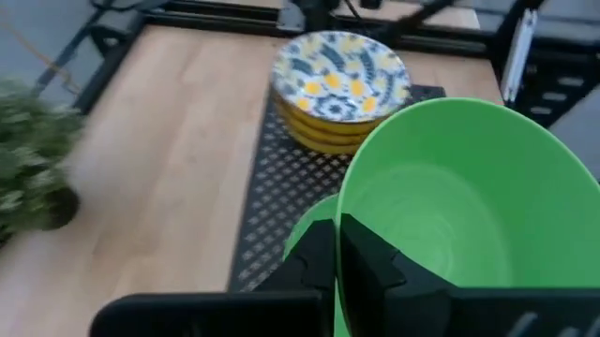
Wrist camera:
Q: please estimate depth for point x=128, y=29
A) 1.14 m B) 2.11 m C) 3.92 m D) 0.61 m
A: D
Q: Give me the range from the camera to point x=390, y=263.
A) 0.04 m B) 0.07 m
A: B
Q: Where along the depth axis is point x=244, y=215, counting from the camera?
A) 0.28 m B) 0.17 m
A: A
Q: the depth at point x=582, y=185?
A) 0.12 m B) 0.26 m C) 1.15 m D) 0.55 m
A: A
Q: From where the camera is, is point x=90, y=165 the more distant one compared to point x=549, y=105?
A) No B) Yes
A: A
